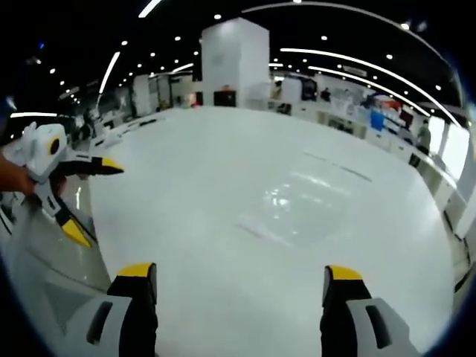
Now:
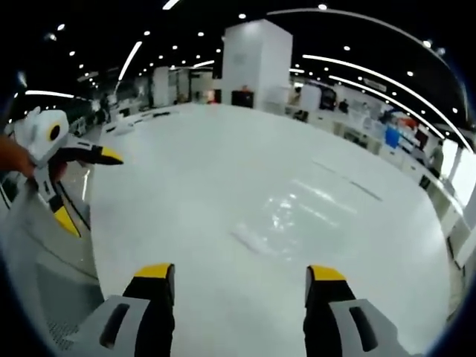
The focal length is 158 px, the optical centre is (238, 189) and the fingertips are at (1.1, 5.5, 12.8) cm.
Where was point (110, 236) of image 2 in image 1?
[118, 244]
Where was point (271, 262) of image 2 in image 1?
[277, 248]
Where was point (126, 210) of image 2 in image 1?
[130, 217]
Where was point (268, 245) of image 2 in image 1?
[272, 232]
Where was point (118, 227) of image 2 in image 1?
[125, 234]
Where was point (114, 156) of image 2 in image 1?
[115, 165]
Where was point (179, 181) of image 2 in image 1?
[177, 183]
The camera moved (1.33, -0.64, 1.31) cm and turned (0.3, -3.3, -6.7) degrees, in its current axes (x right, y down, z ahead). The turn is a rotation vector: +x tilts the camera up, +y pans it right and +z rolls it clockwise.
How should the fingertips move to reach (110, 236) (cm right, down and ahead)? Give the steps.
Match in image 1: (118, 244)
Lens distortion: too large to triangulate
Estimated depth ≈ 18.5 cm
Right of the camera ≈ -20.9 cm
Down from the camera ≈ 7.6 cm
Offset = (right, down, depth) - fingertips = (-20.9, 7.6, 18.5) - (1.1, 5.5, 12.8) = (-22.0, 2.1, 5.7) cm
Would closing now pinch that exact spot? no
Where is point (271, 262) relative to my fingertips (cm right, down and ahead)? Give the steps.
Match in image 1: (277, 248)
Lens distortion: small
With the camera's turn undone = (277, 248) rotated by (-0.3, 3.3, 6.7) degrees = (279, 255)
Disparity in x = 279 - 271 = 8 px, too small to triangulate
Estimated depth ≈ 18.7 cm
Right of the camera ≈ 4.2 cm
Down from the camera ≈ 9.6 cm
Offset = (right, down, depth) - fingertips = (4.2, 9.6, 18.7) - (1.1, 5.5, 12.8) = (3.1, 4.1, 5.9) cm
Would closing now pinch that exact spot? no
